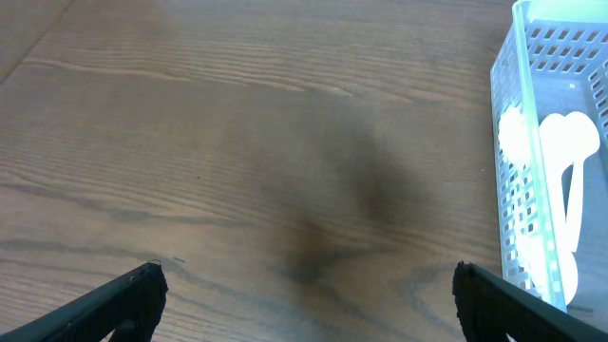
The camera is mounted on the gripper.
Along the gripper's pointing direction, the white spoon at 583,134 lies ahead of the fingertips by 24.4 centimeters.
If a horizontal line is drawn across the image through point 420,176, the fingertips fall below it.
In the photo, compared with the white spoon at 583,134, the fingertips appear lower.
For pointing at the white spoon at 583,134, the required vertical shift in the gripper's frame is down.
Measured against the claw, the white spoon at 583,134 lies right.
